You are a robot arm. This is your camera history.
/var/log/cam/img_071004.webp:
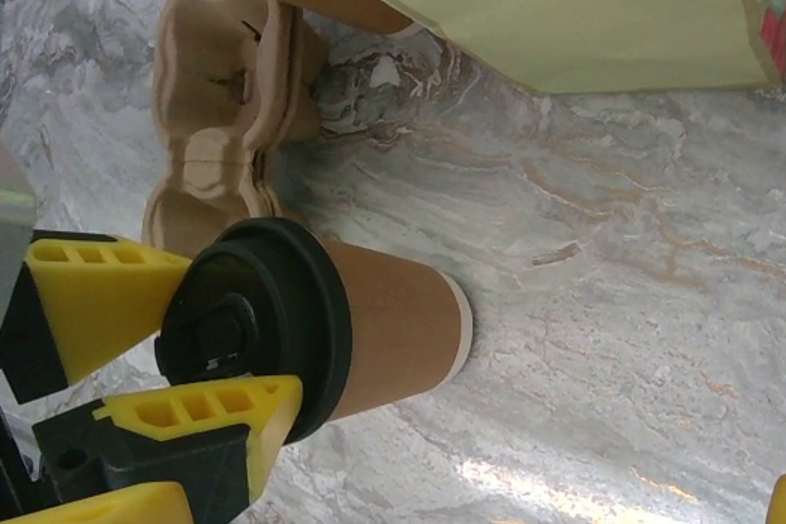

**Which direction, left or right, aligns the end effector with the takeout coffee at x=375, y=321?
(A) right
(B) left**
(B)

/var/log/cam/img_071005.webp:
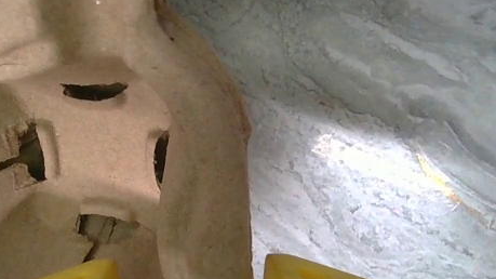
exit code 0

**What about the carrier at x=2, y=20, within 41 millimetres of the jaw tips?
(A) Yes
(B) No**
(B)

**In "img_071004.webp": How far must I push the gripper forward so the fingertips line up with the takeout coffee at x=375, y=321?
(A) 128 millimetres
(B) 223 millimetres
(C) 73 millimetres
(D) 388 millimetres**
(A)

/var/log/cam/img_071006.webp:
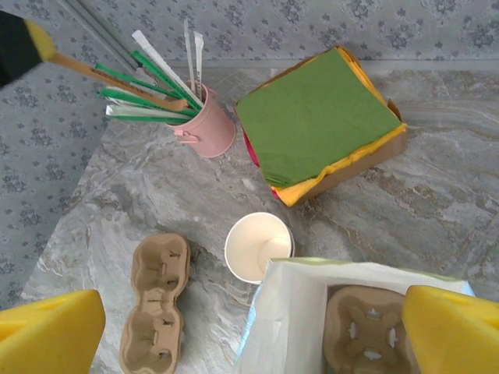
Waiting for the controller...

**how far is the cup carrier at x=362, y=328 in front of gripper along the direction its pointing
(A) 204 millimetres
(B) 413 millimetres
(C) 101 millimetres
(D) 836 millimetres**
(A)

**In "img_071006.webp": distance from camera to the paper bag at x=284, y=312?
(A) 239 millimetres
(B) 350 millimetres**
(A)

